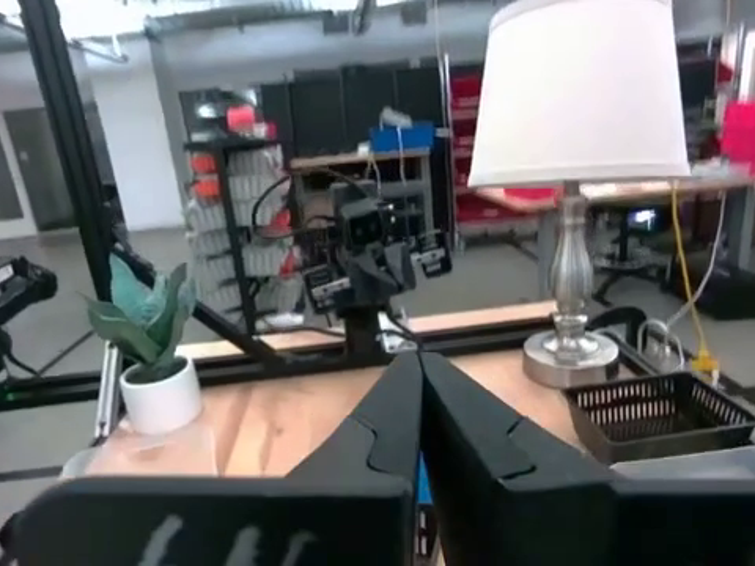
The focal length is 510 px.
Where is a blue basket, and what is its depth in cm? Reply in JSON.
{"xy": [416, 139], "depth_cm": 419.6}
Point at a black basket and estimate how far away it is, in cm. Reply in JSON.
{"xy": [664, 415], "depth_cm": 57.7}
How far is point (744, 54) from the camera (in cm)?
391.8
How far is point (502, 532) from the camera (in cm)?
5.7
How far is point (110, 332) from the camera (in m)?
0.609
